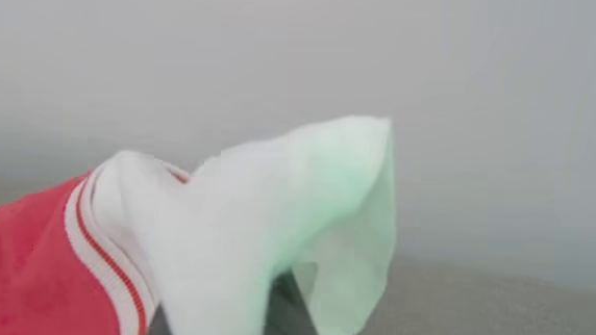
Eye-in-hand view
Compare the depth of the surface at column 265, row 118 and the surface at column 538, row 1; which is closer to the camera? The surface at column 538, row 1
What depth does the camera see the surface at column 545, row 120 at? Around 534 millimetres
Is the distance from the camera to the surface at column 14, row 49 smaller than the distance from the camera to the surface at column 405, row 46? No
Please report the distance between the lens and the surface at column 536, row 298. Around 494 millimetres
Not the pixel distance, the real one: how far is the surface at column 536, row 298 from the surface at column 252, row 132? Around 326 millimetres
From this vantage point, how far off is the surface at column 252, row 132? Around 617 millimetres
